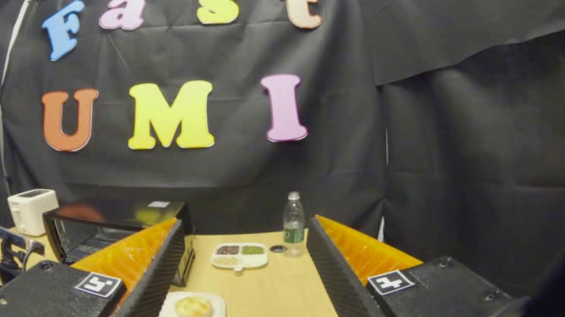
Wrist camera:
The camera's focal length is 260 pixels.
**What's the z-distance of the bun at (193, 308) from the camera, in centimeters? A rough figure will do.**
38 centimeters

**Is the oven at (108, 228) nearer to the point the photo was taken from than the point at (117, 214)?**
Yes

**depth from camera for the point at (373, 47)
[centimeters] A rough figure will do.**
105 centimeters

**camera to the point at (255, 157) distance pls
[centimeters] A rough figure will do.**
98 centimeters

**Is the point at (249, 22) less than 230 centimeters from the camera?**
Yes

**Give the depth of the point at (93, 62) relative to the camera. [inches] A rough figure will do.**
31 inches

